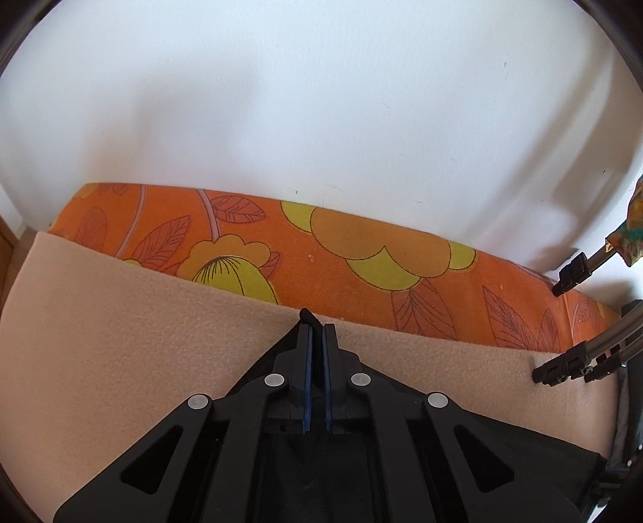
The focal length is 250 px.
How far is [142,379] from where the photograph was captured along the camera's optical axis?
3.80 inches

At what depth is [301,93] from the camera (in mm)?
129

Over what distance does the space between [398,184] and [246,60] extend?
140 millimetres

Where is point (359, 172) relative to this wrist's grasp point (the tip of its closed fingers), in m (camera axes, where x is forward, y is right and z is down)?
(0.041, 0.032, -0.104)

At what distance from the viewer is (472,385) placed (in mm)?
99

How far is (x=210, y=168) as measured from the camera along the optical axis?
0.198 m

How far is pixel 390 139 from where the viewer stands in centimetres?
14.2

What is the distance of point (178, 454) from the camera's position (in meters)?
0.041

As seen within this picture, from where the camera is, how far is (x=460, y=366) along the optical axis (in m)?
0.105

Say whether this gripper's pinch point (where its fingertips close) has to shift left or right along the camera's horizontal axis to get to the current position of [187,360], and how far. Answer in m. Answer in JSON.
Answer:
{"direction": "left", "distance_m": 0.064}

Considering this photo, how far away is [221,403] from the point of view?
6.4 cm

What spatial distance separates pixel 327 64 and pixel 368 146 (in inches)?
2.48

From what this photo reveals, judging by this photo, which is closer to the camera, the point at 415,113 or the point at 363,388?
the point at 363,388

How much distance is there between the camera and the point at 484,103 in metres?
0.097

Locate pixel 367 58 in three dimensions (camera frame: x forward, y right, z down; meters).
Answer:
(0.100, 0.029, -0.117)

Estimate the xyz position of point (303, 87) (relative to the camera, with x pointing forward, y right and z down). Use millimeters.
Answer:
(124, -9, -112)

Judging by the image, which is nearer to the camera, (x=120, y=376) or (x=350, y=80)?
(x=120, y=376)

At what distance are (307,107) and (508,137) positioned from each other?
0.445 ft

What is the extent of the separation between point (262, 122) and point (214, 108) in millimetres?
41

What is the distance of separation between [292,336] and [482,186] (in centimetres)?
16.6

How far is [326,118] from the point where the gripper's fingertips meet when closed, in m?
0.132

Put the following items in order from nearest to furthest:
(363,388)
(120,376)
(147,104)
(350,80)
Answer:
1. (363,388)
2. (120,376)
3. (350,80)
4. (147,104)

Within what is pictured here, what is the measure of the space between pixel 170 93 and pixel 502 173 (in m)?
0.258

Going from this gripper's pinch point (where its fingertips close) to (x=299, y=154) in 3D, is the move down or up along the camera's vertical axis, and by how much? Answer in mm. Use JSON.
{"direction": "up", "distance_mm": 118}

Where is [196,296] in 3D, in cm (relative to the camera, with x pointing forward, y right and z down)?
(12.2, -6.5, 1.6)

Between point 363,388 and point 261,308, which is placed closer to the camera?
point 363,388

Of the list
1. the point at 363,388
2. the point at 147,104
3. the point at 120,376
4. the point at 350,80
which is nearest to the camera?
the point at 363,388
